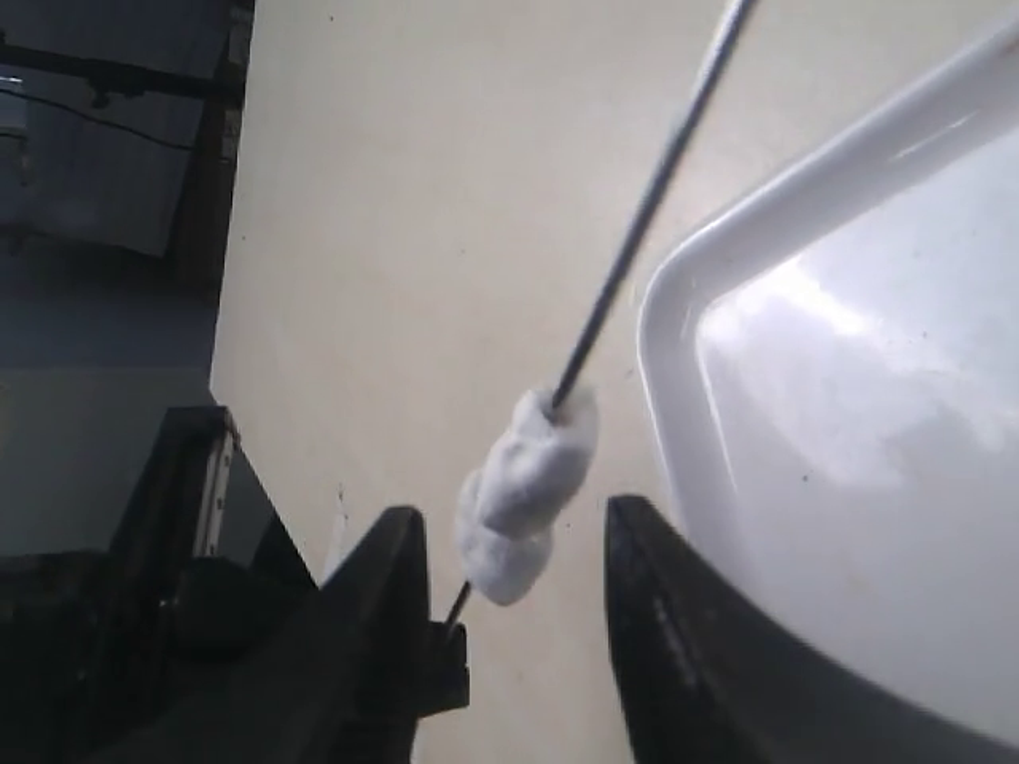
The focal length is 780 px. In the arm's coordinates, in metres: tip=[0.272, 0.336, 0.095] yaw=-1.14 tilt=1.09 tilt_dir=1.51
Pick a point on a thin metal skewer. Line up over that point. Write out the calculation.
Thin metal skewer: at (737, 27)
Spot straight below the gripper: (922, 527)
Error right in the picture ≈ -0.048 m
Error up in the picture ≈ 0.133 m
Picture right, in the arm's axes = (cos(yaw), sin(yaw)) = (cos(-1.14), sin(-1.14)) = (0.418, -0.909)
Picture up, in the arm's axes = (-sin(yaw), cos(yaw)) = (0.909, 0.418)
Move = error right × picture right + error up × picture up = -0.048 × (0.418, -0.909) + 0.133 × (0.909, 0.418) = (0.101, 0.099) m
New position = tip + move = (0.272, 0.336) + (0.101, 0.099) = (0.373, 0.435) m
Distance to move = √(0.101² + 0.099²) = 0.141 m
Lined up to begin with (within 0.02 m)? 0.141 ≥ 0.02, so no
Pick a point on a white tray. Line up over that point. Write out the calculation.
White tray: at (830, 330)
Spot straight below the gripper: (922, 527)
Error right in the picture ≈ -0.022 m
Error up in the picture ≈ 0.046 m
Picture right, in the arm's axes = (cos(yaw), sin(yaw)) = (cos(-1.14), sin(-1.14)) = (0.418, -0.909)
Picture up, in the arm's axes = (-sin(yaw), cos(yaw)) = (0.909, 0.418)
Move = error right × picture right + error up × picture up = -0.022 × (0.418, -0.909) + 0.046 × (0.909, 0.418) = (0.033, 0.039) m
New position = tip + move = (0.272, 0.336) + (0.033, 0.039) = (0.305, 0.375) m
Distance to move = √(0.033² + 0.039²) = 0.051 m
Lined up to begin with (within 0.02 m)? 0.051 ≥ 0.02, so no
